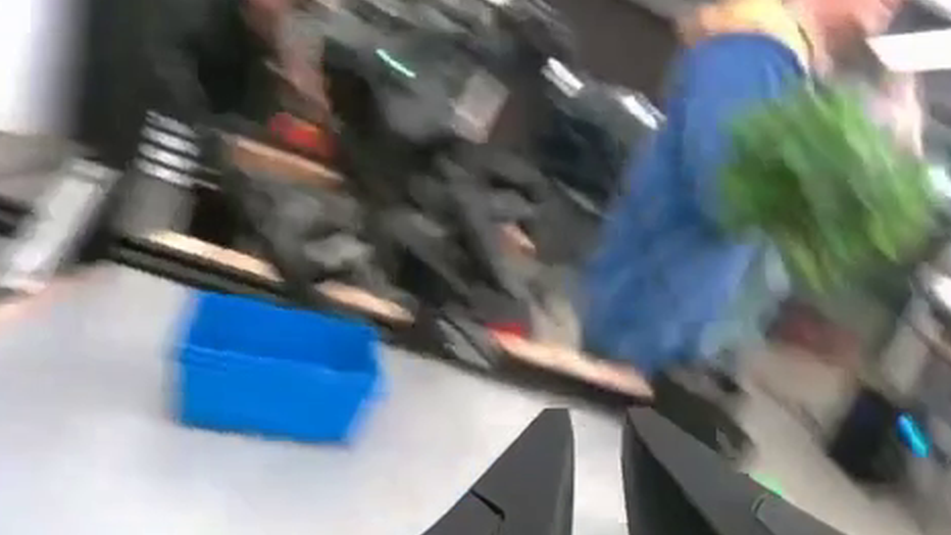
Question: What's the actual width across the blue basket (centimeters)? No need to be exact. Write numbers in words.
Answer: Fourteen centimetres

